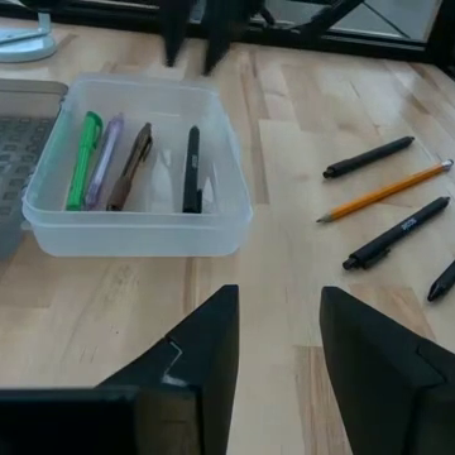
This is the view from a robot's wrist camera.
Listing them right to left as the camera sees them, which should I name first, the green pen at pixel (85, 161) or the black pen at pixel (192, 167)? The black pen
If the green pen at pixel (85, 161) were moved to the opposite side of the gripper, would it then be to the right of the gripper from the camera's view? Yes
